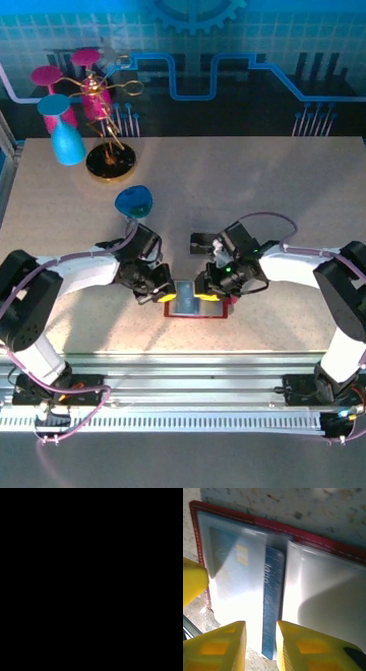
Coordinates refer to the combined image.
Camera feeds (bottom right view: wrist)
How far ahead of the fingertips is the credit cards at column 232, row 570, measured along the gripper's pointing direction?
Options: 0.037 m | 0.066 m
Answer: 0.037 m
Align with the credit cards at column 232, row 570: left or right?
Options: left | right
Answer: left
